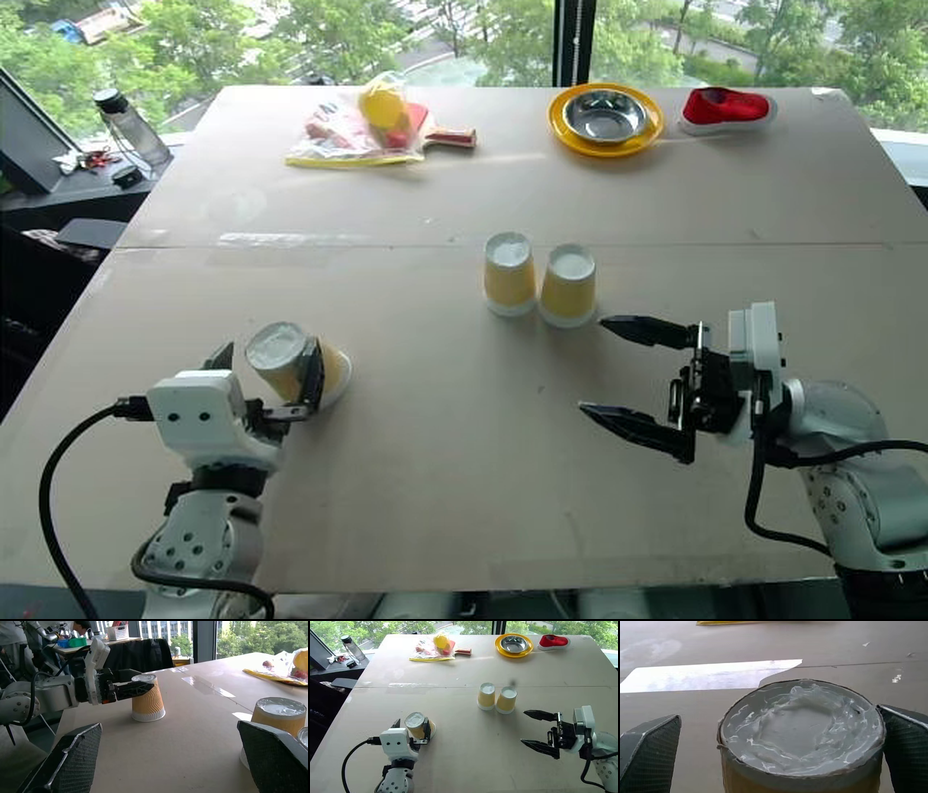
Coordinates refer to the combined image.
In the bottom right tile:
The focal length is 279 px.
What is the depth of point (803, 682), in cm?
10.3
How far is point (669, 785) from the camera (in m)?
0.09
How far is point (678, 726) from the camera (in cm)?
10.1
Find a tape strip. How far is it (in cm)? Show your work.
Location: (704, 676)
Edge pixels: (622, 682), (778, 673)
Span in pixels = √((778 - 622)² + (682 - 673)²) = 156 px
Physical span ≈ 19.8 cm
Depth = focal length × physical span / span in pixels = 279 × 19.8 / 156 = 35.4 cm
